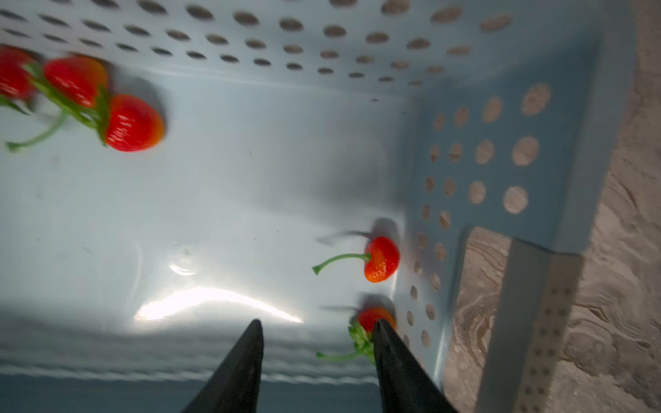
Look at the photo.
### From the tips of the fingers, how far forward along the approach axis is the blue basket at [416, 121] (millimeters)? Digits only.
83

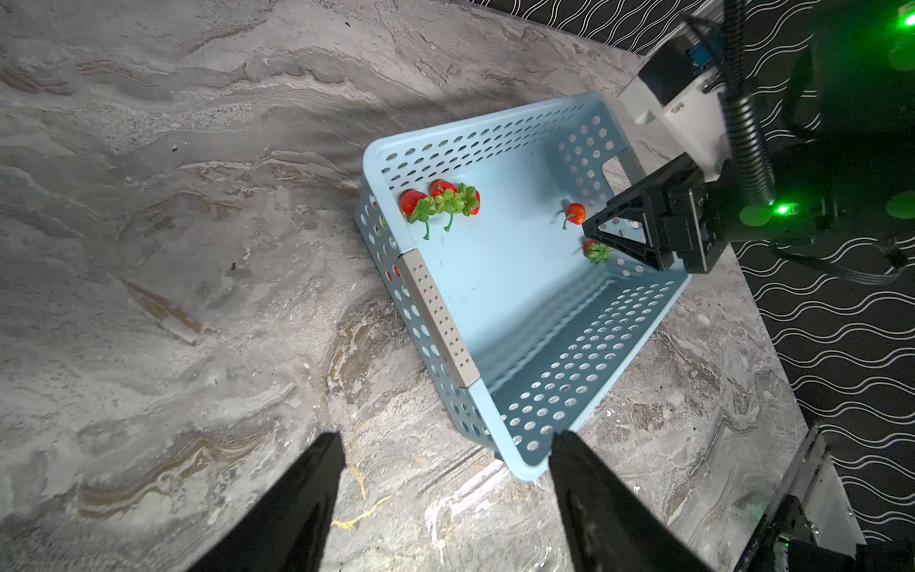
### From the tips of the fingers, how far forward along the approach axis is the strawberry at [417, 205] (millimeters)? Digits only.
200

